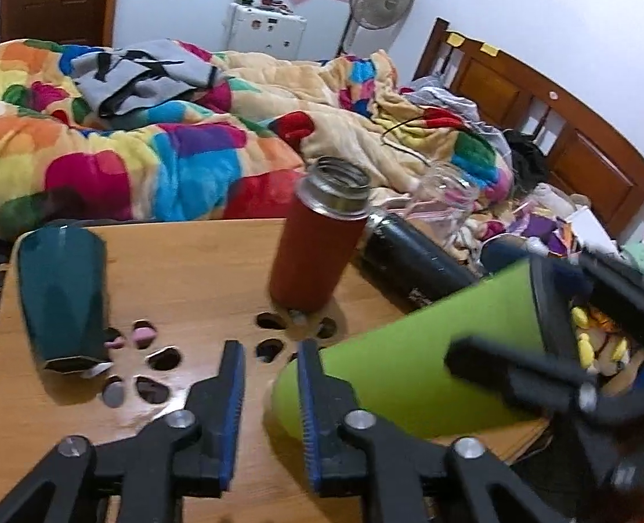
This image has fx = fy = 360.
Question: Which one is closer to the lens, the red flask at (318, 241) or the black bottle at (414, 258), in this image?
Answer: The red flask is closer.

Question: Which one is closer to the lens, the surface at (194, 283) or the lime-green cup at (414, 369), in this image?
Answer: The lime-green cup at (414, 369) is closer.

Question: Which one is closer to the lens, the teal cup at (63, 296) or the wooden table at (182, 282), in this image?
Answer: The teal cup is closer.

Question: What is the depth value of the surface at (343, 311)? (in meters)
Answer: I'd estimate 0.328 meters.

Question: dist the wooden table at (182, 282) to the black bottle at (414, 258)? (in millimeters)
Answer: The distance is about 217 millimeters.

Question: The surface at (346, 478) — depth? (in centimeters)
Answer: Close to 6.7 centimeters.

